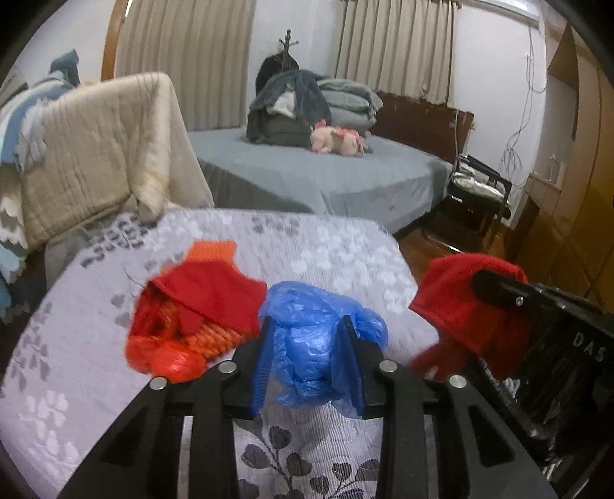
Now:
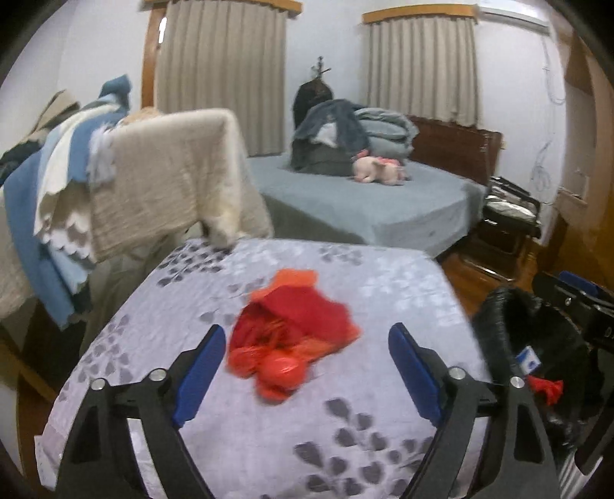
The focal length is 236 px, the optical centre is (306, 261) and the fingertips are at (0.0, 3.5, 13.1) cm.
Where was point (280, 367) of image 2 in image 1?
[169, 363]
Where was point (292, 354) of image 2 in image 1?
[187, 347]
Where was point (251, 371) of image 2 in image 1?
[147, 365]
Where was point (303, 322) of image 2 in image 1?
[206, 306]
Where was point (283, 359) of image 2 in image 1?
[174, 352]
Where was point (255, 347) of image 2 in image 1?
[149, 337]
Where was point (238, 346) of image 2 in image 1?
[135, 335]
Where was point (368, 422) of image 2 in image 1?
[283, 438]
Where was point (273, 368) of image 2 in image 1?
[162, 364]
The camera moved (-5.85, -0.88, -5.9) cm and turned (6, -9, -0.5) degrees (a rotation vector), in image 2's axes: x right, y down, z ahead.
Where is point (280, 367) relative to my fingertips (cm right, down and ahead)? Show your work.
Match in image 1: (169, 363)
Lens distortion: too large to triangulate
Estimated depth ≈ 21.2 cm
Right of the camera ≈ -2.5 cm
Down from the camera ≈ 10.4 cm
Offset = (right, down, depth) - fingertips = (-2.5, 10.4, 21.2) - (0.0, 3.5, 13.1) = (-2.5, 6.9, 8.1) cm
If I closed now, would that point be between the fingertips? no
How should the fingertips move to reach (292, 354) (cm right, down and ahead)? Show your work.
Match in image 1: (187, 347)
Lens distortion: too large to triangulate
Estimated depth ≈ 23.2 cm
Right of the camera ≈ -1.5 cm
Down from the camera ≈ 9.8 cm
Offset = (right, down, depth) - fingertips = (-1.5, 9.8, 23.2) - (0.0, 3.5, 13.1) = (-1.5, 6.3, 10.1) cm
If I closed now, would that point be between the fingertips? no
